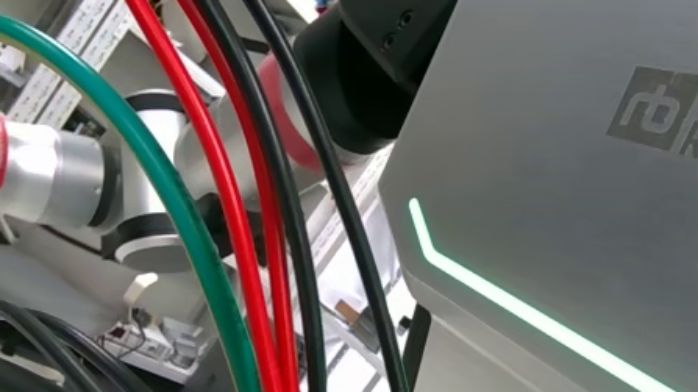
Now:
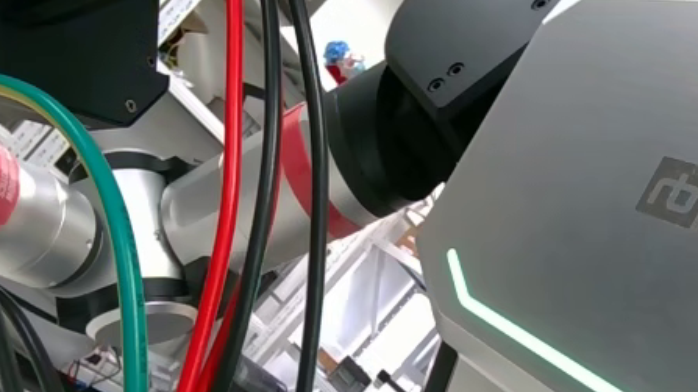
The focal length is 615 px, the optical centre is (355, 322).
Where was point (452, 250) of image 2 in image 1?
[413, 200]
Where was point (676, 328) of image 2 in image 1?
[658, 272]
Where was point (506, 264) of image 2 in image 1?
[472, 211]
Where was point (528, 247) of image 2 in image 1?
[493, 189]
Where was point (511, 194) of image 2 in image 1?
[472, 129]
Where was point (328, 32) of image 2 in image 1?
out of view
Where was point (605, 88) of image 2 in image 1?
out of view
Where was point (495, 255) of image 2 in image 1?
[460, 201]
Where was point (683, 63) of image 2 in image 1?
out of view
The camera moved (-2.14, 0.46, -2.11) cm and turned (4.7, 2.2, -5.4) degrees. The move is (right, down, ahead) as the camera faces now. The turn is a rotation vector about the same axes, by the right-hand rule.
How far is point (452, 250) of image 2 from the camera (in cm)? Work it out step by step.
Match in image 1: (413, 200)
Lens distortion: small
Corrected for the turn = (413, 200) rotated by (-4.7, -2.2, 5.4) degrees = (397, 257)
Shift in x = 397 − 452 = -55 px
Pixels from centre = 397 − 355 = 42 px
Depth = (focal length × move right − pixels from centre × move ahead) ÷ shift = (615 × (-2.14) − 42 × (-2.11)) ÷ (-55) = (-1316.1 − (-88.62)) ÷ (-55) = -1227.48 ÷ (-55) = 22.3 cm
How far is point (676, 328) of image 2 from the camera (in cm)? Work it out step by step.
Match in image 1: (658, 272)
Lens distortion: small
Corrected for the turn = (658, 272) rotated by (-4.7, -2.2, 5.4) degrees = (630, 350)
Shift in x = 630 − 676 = -46 px
Pixels from centre = 630 − 355 = 275 px
Depth = (focal length × move right − pixels from centre × move ahead) ÷ shift = (615 × (-2.14) − 275 × (-2.11)) ÷ (-46) = (-1316.1 − (-580.25)) ÷ (-46) = -735.85 ÷ (-46) = 16.0 cm
